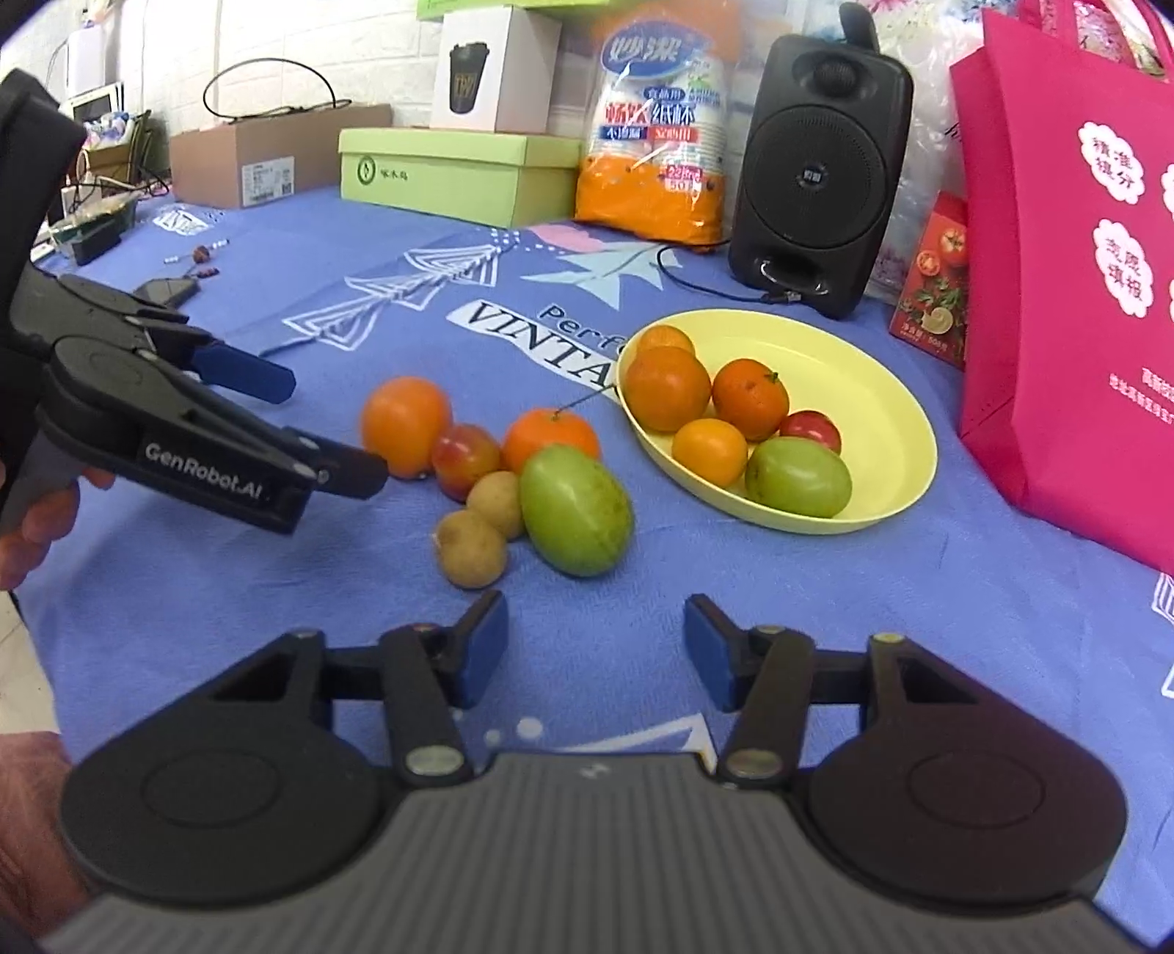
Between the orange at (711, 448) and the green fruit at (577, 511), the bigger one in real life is the green fruit.
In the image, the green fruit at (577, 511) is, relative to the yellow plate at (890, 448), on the left.
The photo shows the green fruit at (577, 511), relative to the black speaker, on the left.
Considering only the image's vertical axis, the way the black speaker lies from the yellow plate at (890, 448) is up.
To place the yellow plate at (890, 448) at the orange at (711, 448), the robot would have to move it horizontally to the left in the image.
